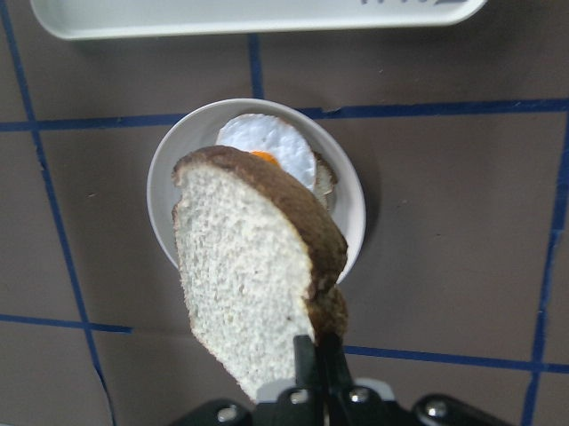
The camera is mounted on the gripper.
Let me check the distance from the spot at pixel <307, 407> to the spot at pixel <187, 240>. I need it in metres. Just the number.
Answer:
0.107
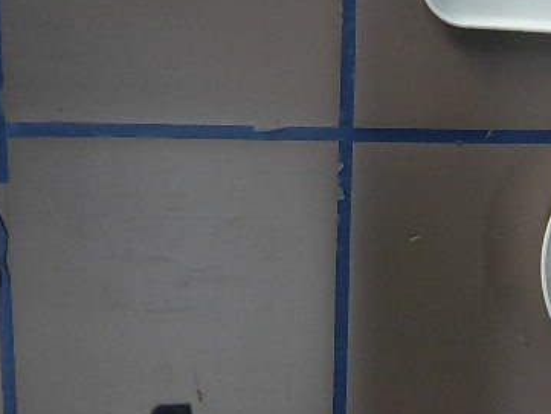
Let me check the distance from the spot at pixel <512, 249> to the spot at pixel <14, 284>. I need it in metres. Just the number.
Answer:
0.355
